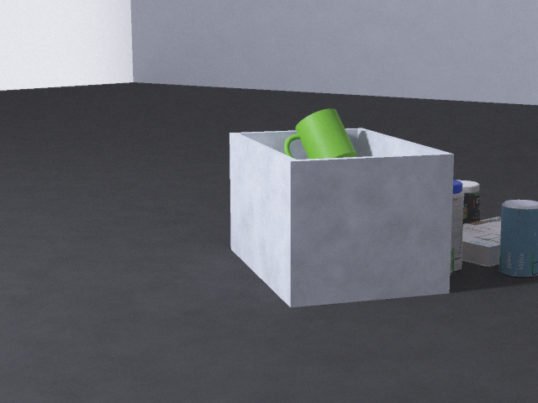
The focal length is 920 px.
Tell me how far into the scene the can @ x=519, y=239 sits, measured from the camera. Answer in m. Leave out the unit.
1.51
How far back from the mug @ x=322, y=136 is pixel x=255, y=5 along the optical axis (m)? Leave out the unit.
4.39
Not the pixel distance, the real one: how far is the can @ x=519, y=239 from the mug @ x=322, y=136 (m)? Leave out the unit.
0.38
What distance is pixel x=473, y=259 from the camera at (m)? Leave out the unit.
1.62
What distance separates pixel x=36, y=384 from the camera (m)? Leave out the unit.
1.08
